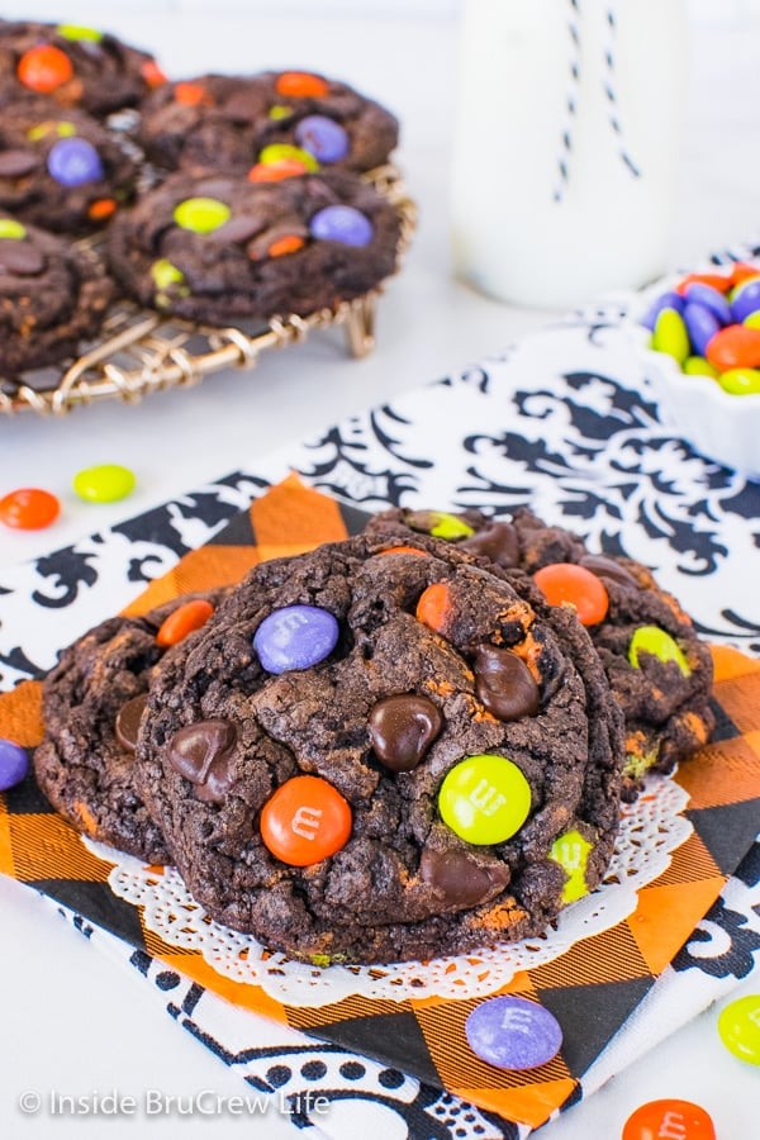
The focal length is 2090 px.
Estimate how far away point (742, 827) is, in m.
0.329
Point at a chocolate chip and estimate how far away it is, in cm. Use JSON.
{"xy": [461, 878], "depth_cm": 30.1}
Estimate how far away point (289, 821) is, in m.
0.301
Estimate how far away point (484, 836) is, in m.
0.302
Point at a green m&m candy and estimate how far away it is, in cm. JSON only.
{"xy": [484, 799], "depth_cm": 30.0}
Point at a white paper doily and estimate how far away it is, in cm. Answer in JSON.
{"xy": [409, 979], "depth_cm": 30.4}
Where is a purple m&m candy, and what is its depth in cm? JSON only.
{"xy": [513, 1032], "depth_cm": 29.0}
